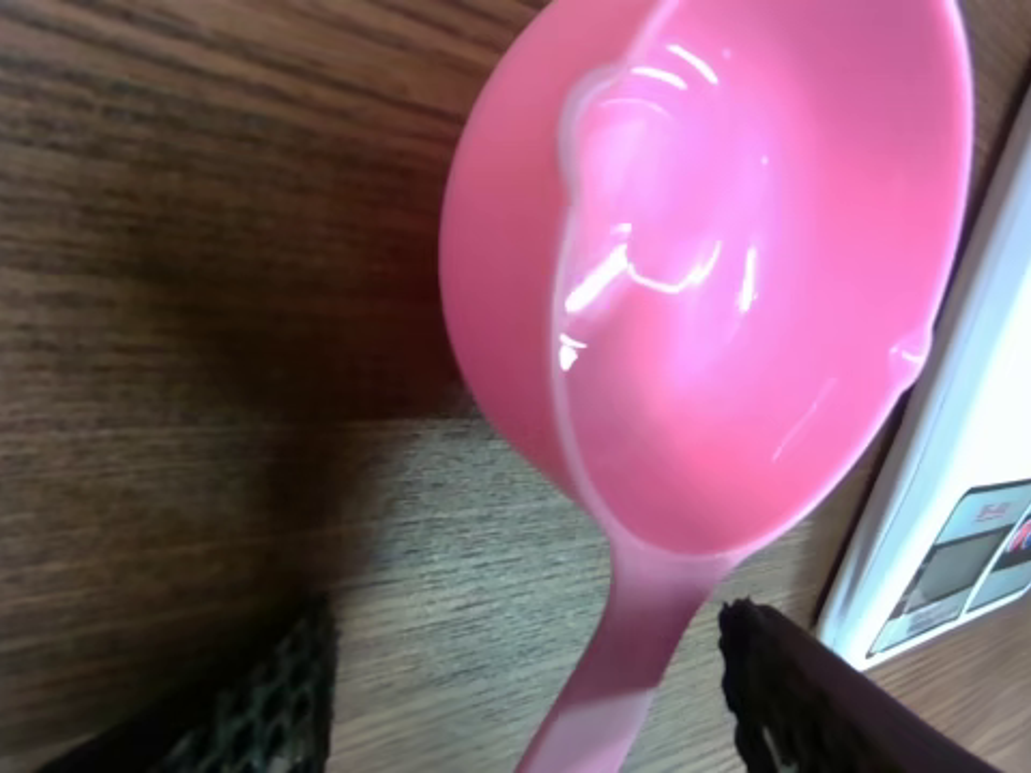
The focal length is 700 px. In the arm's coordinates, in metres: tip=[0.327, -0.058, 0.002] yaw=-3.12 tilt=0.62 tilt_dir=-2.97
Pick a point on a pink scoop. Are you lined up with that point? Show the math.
Pink scoop: pixel (705, 194)
Where the gripper would land, going straight down: (536, 634)
Error right in the image ~ 0.037 m
Error up in the image ~ 0.055 m
Image right, in the arm's axes = (cos(yaw), sin(yaw)) = (cos(-3.12), sin(-3.12)) = (-1.000, -0.022)
Image up, in the arm's axes = (-sin(yaw), cos(yaw)) = (0.022, -1.000)
Move = error right * image right + error up * image up = 0.037 * (-1.000, -0.022) + 0.055 * (0.022, -1.000) = (-0.036, -0.056) m
Goal = tip + move = (0.327, -0.058) + (-0.036, -0.056) = (0.291, -0.114) m
Distance to move = sqrt((-0.036)**2 + (-0.056)**2) = 0.067 m
Lined up (within 0.02 m)? 0.067 >= 0.02, so no
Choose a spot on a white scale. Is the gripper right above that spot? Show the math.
White scale: pixel (1029, 400)
Where the gripper would land, going straight down: (536, 634)
Error right in the image ~ 0.151 m
Error up in the image ~ 0.001 m
Image right, in the arm's axes = (cos(yaw), sin(yaw)) = (cos(-3.12), sin(-3.12)) = (-1.000, -0.022)
Image up, in the arm's axes = (-sin(yaw), cos(yaw)) = (0.022, -1.000)
Move = error right * image right + error up * image up = 0.151 * (-1.000, -0.022) + 0.001 * (0.022, -1.000) = (-0.151, -0.004) m
Goal = tip + move = (0.327, -0.058) + (-0.151, -0.004) = (0.176, -0.062) m
Distance to move = sqrt((-0.151)**2 + (-0.004)**2) = 0.151 m
Lined up (within 0.02 m)? 0.151 >= 0.02, so no
